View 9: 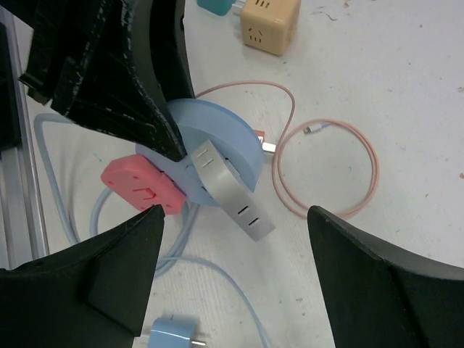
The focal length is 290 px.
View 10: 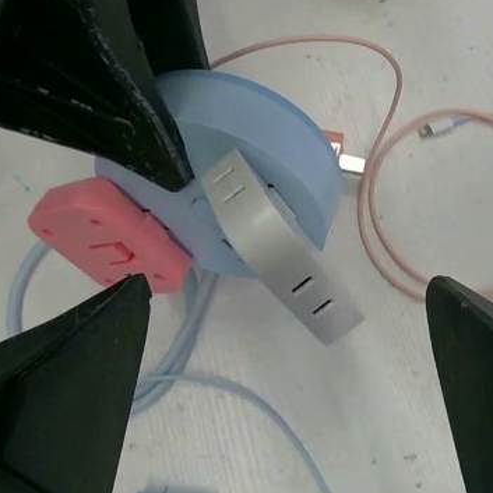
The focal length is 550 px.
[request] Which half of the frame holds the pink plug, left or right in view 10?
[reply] left
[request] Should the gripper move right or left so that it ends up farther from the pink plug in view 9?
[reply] right
